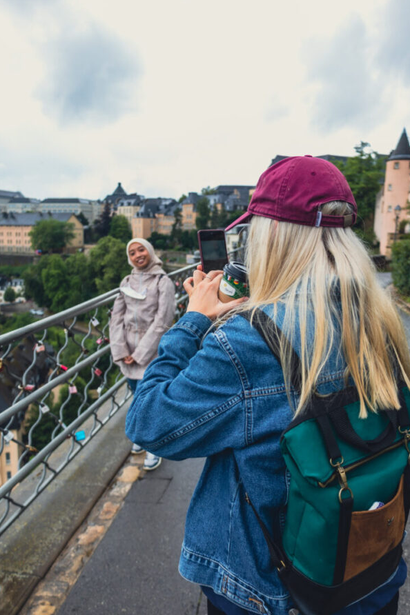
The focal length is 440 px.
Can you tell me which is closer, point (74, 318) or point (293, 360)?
point (293, 360)

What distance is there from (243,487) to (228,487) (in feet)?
0.15

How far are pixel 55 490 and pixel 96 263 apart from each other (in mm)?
55630

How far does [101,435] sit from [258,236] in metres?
3.35

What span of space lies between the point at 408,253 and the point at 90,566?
35.8 ft

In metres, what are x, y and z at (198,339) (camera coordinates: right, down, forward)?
(-0.02, 0.09, 1.20)

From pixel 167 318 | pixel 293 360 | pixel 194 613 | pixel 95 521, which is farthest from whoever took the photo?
pixel 167 318

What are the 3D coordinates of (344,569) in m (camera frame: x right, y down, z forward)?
(0.34, 0.63, 1.06)

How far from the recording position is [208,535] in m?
1.23

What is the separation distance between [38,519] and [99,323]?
4.87ft

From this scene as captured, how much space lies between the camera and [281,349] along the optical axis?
101cm

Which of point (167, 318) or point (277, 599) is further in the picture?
point (167, 318)

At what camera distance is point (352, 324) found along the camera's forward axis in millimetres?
1065

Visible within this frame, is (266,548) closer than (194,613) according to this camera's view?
Yes

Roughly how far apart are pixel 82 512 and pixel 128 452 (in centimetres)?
84

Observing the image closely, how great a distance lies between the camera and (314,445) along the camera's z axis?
98 centimetres

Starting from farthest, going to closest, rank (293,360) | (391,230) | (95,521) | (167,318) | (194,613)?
1. (391,230)
2. (167,318)
3. (95,521)
4. (194,613)
5. (293,360)

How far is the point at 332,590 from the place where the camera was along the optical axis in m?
1.07

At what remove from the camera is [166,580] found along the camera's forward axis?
239 cm

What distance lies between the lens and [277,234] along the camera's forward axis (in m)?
1.13

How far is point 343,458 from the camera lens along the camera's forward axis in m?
0.99

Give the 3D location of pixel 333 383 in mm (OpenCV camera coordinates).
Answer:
(307, 181, 1043)

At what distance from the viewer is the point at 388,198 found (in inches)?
1627
